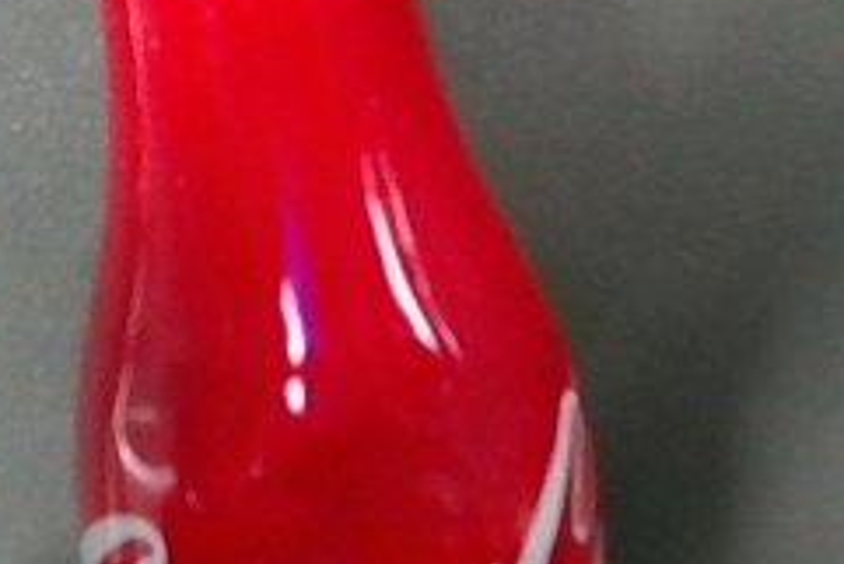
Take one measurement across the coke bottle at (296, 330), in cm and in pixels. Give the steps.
Real span ≈ 4.1 cm
Edge pixels: (86, 345), (547, 314)
Span in the image = √((547 − 86)² + (345 − 314)²) = 462 px
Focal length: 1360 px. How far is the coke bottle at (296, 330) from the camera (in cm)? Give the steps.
Depth = focal length × real span / span in the image = 1360 × 4.1 / 462 = 12.1 cm
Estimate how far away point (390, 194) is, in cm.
11.2
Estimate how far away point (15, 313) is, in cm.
15.9
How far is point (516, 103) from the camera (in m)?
0.151
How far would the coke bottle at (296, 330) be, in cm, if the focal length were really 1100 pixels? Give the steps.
Depth = focal length × real span / span in the image = 1100 × 4.1 / 462 = 9.8 cm
